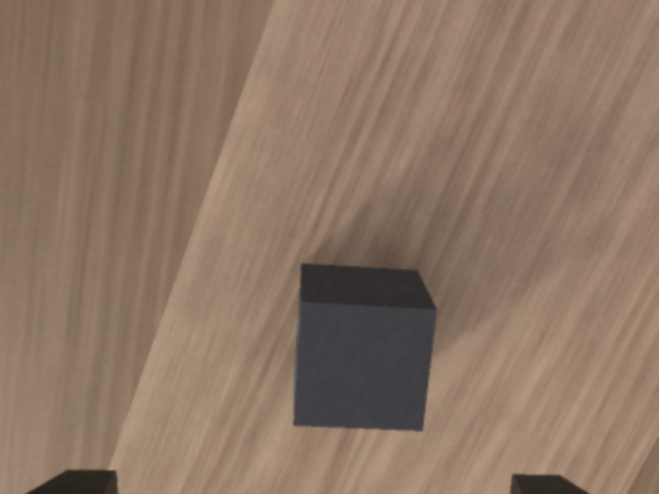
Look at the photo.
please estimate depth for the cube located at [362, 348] 29.1 cm
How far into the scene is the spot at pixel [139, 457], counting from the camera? 35.4 cm
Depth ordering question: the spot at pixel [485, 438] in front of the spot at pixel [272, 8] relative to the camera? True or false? false
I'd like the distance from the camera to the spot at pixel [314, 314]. 28.7 cm
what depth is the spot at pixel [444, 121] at 32.0 cm
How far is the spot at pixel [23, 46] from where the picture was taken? 30.7 cm
